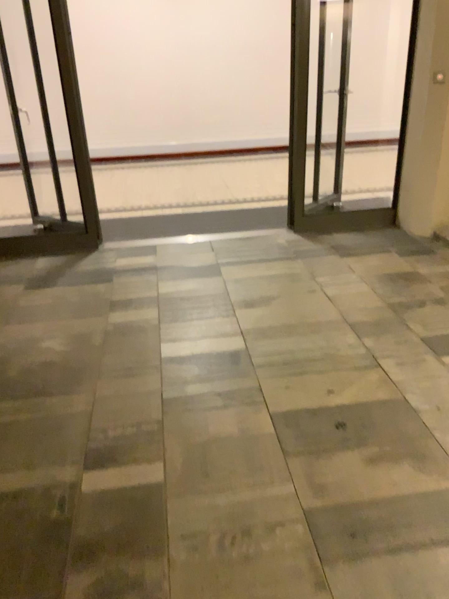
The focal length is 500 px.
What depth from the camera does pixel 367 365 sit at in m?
2.47

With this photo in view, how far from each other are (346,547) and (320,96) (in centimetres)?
405

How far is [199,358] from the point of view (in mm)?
2588

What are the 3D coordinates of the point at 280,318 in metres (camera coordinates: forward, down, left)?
(2.94, 0.15, -0.34)

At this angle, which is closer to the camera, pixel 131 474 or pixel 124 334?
pixel 131 474

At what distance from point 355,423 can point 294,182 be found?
2.75m

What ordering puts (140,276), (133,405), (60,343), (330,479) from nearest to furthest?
(330,479) → (133,405) → (60,343) → (140,276)

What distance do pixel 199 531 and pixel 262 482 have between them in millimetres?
298

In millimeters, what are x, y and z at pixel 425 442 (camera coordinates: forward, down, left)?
(1971, 587, -795)

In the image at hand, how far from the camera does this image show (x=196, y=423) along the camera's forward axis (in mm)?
2115

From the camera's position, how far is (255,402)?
7.32 ft

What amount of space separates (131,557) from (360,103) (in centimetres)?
437

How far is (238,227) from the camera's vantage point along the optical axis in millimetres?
4496

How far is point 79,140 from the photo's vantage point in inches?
153

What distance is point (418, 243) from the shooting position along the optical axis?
398 cm

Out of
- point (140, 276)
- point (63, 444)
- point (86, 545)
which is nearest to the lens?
point (86, 545)

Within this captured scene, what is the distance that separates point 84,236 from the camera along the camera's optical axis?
4.13 metres

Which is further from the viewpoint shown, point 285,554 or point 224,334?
point 224,334

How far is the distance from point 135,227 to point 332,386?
2.77 metres

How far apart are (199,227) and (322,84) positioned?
1800mm

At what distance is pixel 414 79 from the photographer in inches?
144

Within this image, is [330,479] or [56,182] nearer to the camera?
[330,479]

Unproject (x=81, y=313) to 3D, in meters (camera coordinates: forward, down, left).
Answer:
(3.10, 0.13, 0.88)
